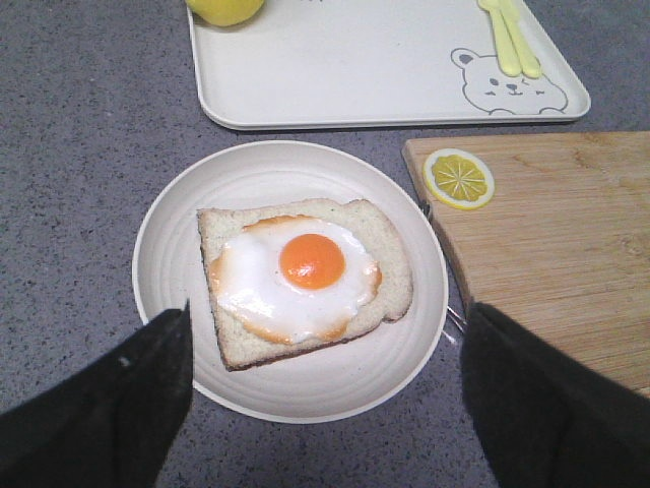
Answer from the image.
<question>Camera distance of the bread (mm)?</question>
<answer>286 mm</answer>
<question>The bread — how wide is it in reality (mm)?</question>
<answer>132 mm</answer>
<question>Can you tell how far the round white plate is from the camera (mm)?</question>
<answer>295 mm</answer>
<question>Depth of the white tray at pixel (312, 63) from the viewer (mm)?</question>
<answer>462 mm</answer>
